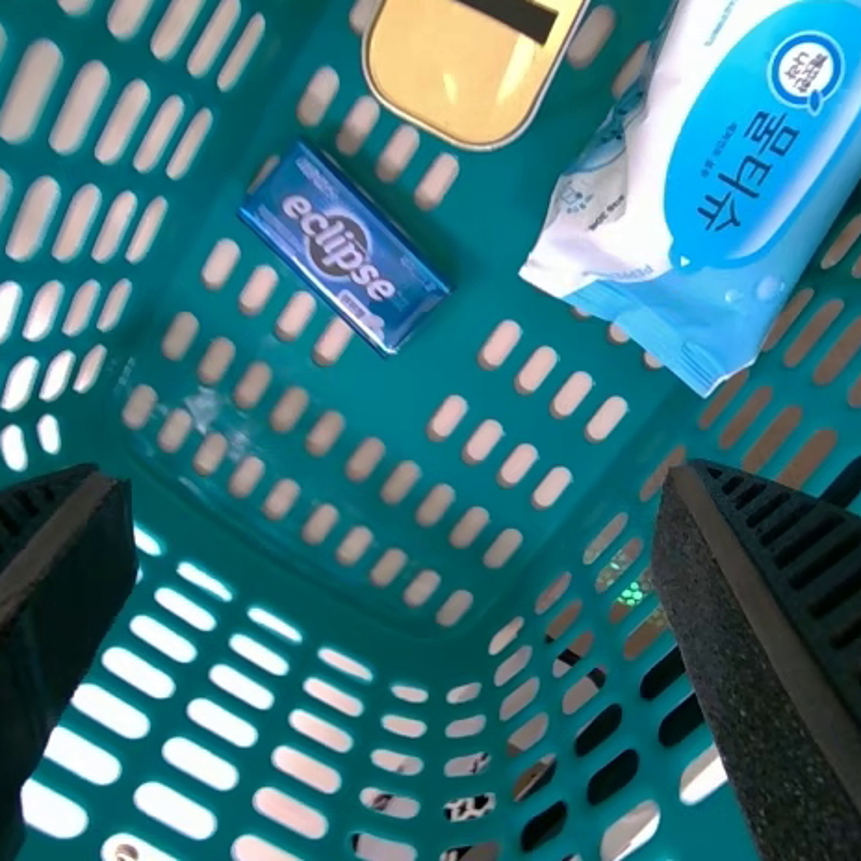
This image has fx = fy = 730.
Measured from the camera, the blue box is 26.3 cm away.
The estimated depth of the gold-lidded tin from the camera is 21.7 cm.
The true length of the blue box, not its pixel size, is 7.5 cm.
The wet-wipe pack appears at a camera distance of 21.6 cm.
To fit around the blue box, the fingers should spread 3.8 cm.
